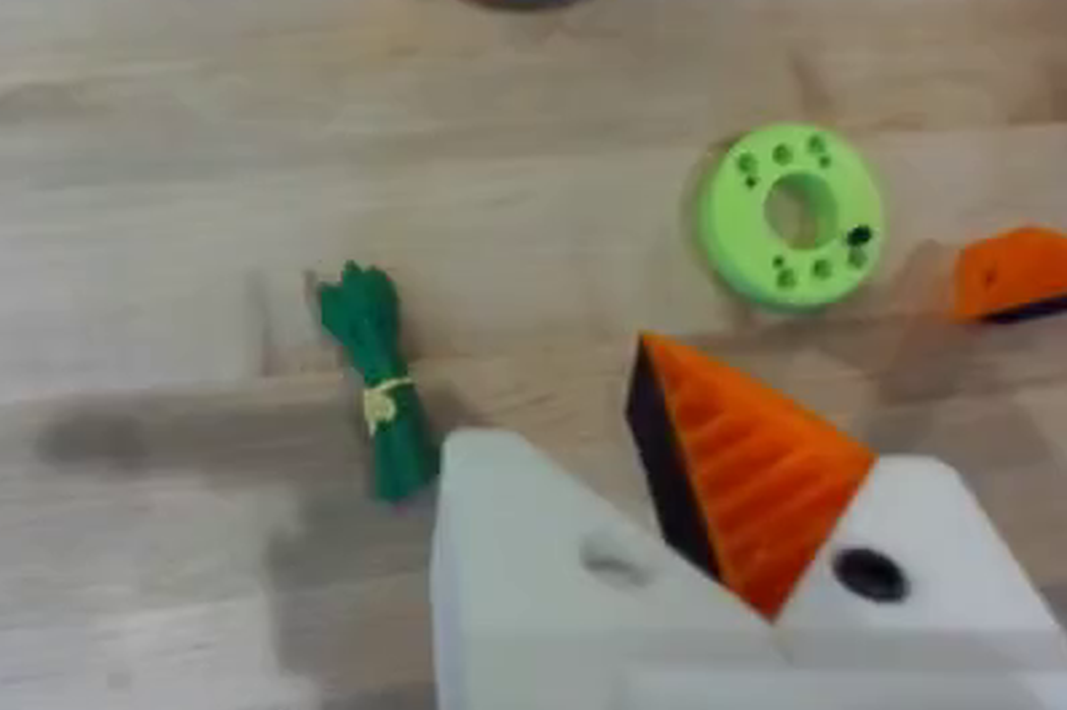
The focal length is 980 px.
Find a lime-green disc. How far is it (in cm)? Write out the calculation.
Pixel: (792, 156)
Endpoints: (727, 152), (859, 284)
Apparent size = √((859 − 727)² + (284 − 152)²) = 187 px
Physical size ≈ 8.8 cm
Depth = focal length × physical size ÷ apparent size = 980 × 8.8 ÷ 187 = 46.1 cm
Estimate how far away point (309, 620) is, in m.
0.415
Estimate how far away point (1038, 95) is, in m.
0.520
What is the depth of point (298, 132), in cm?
44.9
